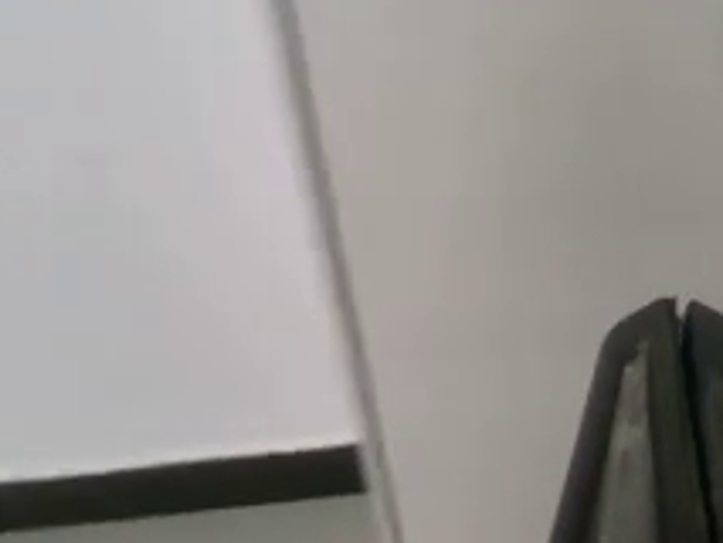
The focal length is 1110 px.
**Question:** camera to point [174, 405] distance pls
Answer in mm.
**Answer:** about 1236 millimetres

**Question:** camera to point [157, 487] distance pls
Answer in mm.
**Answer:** about 1300 millimetres

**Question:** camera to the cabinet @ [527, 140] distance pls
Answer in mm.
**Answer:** about 670 millimetres

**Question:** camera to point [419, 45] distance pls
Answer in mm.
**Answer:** about 627 millimetres

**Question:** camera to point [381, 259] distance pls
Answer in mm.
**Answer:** about 722 millimetres

